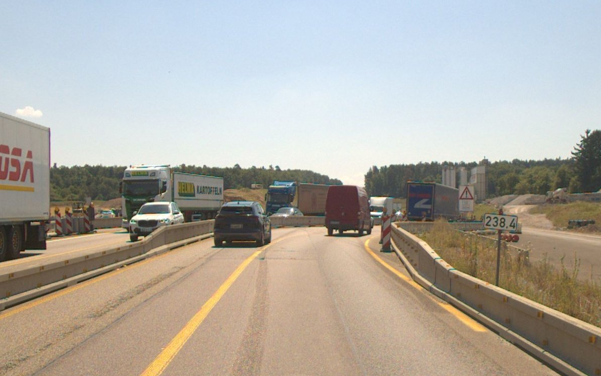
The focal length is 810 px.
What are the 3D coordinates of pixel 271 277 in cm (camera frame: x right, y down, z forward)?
(-62, 179, 1711)

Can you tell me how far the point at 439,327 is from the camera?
10.4m

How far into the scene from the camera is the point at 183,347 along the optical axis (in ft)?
28.5

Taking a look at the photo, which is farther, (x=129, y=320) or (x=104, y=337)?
(x=129, y=320)

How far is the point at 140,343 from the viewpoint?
892 cm

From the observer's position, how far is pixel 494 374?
7.48 meters

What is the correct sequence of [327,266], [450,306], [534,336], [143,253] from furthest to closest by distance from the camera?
1. [143,253]
2. [327,266]
3. [450,306]
4. [534,336]

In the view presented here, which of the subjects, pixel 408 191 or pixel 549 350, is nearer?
pixel 549 350

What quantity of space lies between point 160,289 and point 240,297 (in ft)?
6.29

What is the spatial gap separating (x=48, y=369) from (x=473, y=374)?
155 inches

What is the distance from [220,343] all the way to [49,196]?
20.1m

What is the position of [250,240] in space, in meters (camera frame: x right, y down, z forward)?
(-1.82, 1.80, 29.24)

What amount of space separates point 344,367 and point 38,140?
2080 centimetres

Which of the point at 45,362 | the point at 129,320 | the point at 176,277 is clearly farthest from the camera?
the point at 176,277

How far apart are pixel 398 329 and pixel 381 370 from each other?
2.85 meters

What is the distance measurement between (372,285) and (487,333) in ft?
19.4

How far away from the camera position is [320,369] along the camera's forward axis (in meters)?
7.65

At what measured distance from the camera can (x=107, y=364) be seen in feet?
25.3

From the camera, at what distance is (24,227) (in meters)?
25.1

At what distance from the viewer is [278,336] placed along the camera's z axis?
947 centimetres

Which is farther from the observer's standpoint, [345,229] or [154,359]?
[345,229]

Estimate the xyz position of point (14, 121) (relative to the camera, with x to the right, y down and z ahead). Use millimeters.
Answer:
(-8351, -1850, 23998)

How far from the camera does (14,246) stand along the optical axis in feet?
80.0
